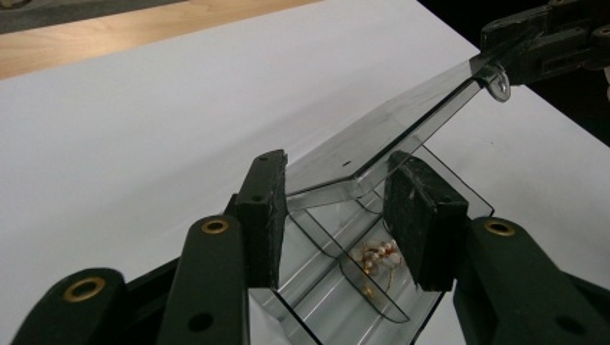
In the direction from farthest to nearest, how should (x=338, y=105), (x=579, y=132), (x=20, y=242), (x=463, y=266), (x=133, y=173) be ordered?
(x=579, y=132) → (x=338, y=105) → (x=133, y=173) → (x=20, y=242) → (x=463, y=266)

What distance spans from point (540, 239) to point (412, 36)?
315 mm

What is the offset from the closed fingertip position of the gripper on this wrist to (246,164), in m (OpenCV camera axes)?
(-0.059, -0.009, 0.150)

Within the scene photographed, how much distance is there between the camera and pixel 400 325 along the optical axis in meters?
0.226

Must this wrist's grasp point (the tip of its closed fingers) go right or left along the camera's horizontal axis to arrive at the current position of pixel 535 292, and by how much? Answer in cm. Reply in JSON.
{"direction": "right", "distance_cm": 2.5}

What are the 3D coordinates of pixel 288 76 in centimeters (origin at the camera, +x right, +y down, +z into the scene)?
(-1.8, -10.3, 33.6)

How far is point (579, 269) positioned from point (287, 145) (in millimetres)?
314

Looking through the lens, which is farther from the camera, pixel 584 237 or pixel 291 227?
pixel 584 237

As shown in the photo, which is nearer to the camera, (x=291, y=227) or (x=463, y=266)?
(x=463, y=266)

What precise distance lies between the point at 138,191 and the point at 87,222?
0.119ft

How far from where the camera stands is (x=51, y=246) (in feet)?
0.622

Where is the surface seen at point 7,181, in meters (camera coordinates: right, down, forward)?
(-0.194, 0.006, 0.202)

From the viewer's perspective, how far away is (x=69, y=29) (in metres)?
0.309

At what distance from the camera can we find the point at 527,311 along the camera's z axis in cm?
4.4

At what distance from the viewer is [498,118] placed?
1.343 ft

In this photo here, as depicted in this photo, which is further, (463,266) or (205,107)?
(205,107)

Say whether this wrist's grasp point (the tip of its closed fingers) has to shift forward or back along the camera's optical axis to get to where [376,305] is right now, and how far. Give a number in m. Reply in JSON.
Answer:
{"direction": "forward", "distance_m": 0.115}

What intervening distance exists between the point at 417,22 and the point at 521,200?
1.016 feet

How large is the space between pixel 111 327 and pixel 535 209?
0.404 metres

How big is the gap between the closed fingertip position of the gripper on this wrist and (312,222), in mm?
142

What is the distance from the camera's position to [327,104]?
33.1cm

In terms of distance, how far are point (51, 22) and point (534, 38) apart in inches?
58.50

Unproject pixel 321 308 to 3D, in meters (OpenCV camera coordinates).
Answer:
(0.011, 0.094, 0.215)

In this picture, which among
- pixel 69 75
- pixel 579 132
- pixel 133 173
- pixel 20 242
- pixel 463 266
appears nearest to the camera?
pixel 463 266

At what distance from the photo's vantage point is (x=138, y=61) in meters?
0.289

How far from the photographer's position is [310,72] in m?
0.350

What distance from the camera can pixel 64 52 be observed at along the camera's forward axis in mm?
292
